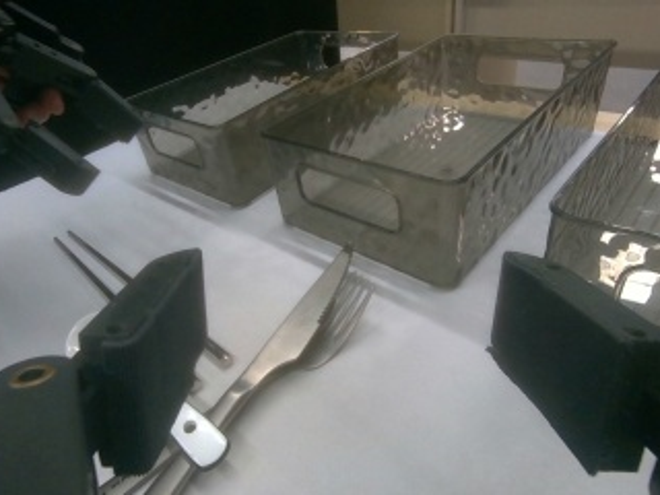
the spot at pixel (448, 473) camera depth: 192 mm
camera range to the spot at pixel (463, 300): 270 mm
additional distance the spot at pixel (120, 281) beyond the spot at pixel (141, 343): 258 mm
